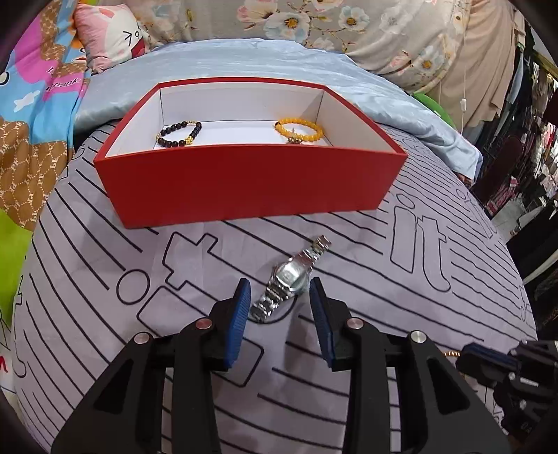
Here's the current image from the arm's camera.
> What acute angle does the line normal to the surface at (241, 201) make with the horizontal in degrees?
~0 deg
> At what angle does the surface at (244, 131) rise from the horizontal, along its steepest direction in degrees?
~1 deg
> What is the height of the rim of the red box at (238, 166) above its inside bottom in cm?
~6 cm
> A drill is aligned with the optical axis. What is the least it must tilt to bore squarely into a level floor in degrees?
~38 deg
